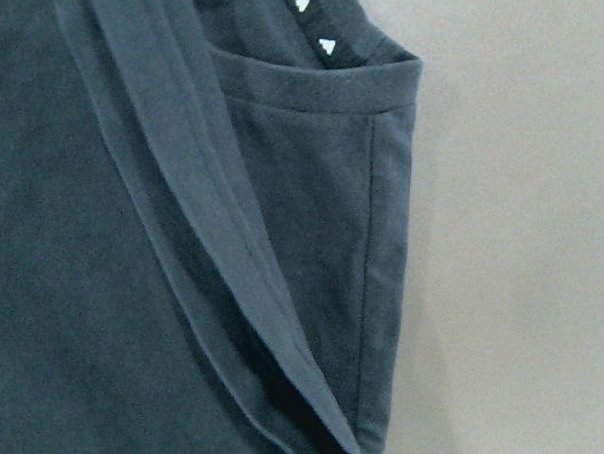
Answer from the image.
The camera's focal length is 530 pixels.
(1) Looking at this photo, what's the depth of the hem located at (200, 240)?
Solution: 18.5 cm
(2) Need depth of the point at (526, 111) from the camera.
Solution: 19.7 cm
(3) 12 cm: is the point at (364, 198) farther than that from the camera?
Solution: yes
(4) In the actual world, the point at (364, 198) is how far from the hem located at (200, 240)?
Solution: 5.9 cm
